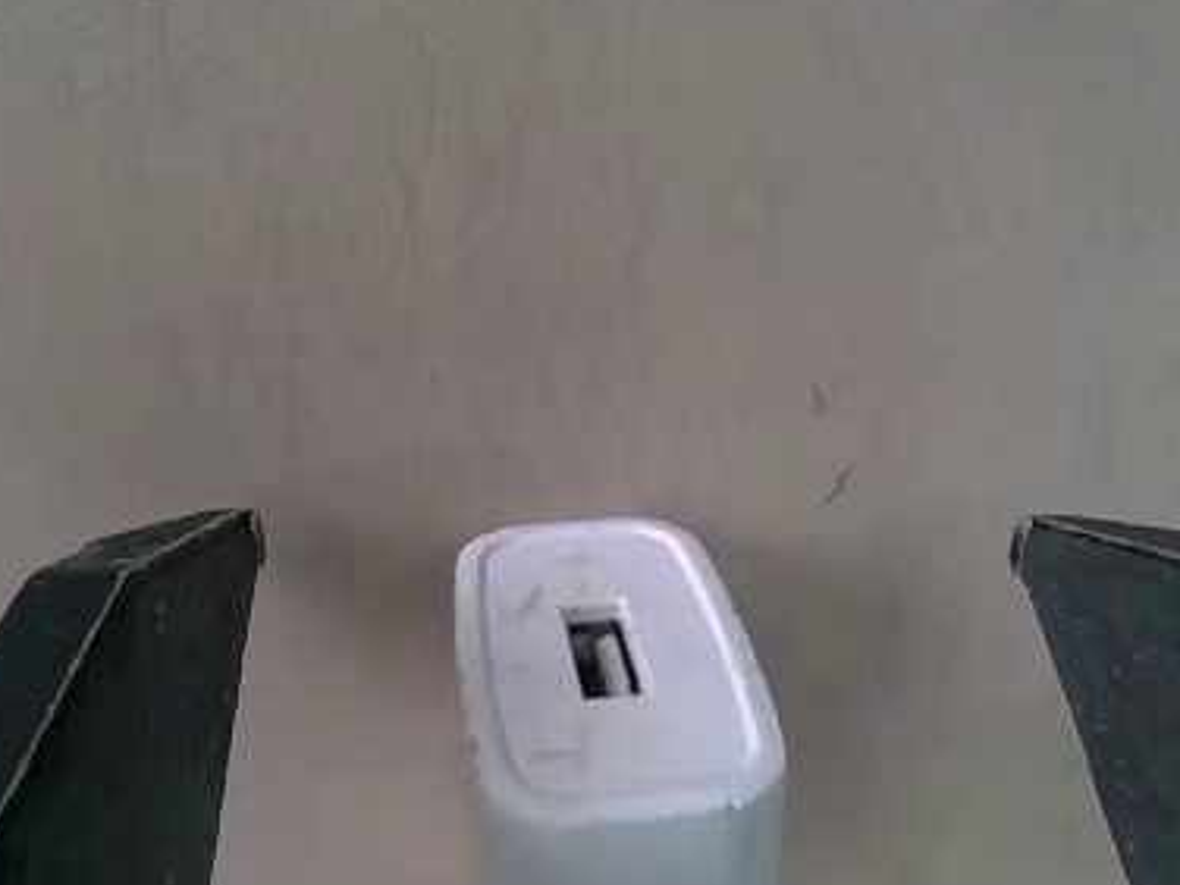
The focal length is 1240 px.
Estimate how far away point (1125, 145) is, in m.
0.11
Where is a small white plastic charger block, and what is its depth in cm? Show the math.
Position in the image: (629, 754)
Endpoints: (482, 840), (779, 825)
Size in the image = √((779 − 482)² + (840 − 825)²) = 297 px
Real size ≈ 2.1 cm
Distance from the camera = focal length × real size / size in the image = 1240 × 2.1 / 297 = 8.8 cm
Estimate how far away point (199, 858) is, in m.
0.09
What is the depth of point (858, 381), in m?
0.12
